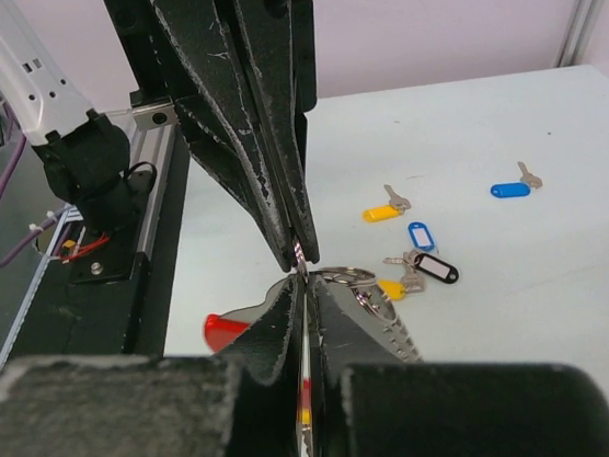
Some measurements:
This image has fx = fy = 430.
Pixel (358, 344) lies at roughly 8 cm from the camera.
The z-distance from the camera to pixel (183, 185) is 62 cm.
Along the optical axis, pixel (491, 313) is offset behind pixel (279, 224) by 28 cm.
Pixel (405, 104) has a depth from the camera of 70 cm.
The distance from the camera to pixel (470, 300) is 43 cm.
Seen from the camera, pixel (240, 124) lies at a depth of 13 cm.
The real-world distance between pixel (358, 344) and pixel (470, 300) is approximately 38 cm.
